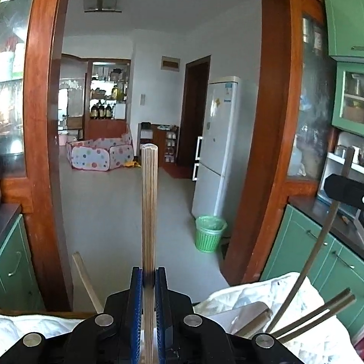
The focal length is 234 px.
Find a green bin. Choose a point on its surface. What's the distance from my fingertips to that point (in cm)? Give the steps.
Where the fingertips would meet: pixel (149, 276), depth ≈ 13.1 cm
Green bin: pixel (210, 234), depth ≈ 185.0 cm
Ahead = object depth − fingertip depth = 185.0 − 13.1 = 171.9 cm
Right of the fingertips ≈ 49.0 cm
Down from the fingertips ≈ 11.8 cm
Straight-line distance = √(ahead² + right² + down²) = √(171.9² + 49.0² + 11.8²) = 179.1 cm
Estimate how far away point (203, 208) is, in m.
2.20
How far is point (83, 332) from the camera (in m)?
0.07
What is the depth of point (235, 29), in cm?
202.4
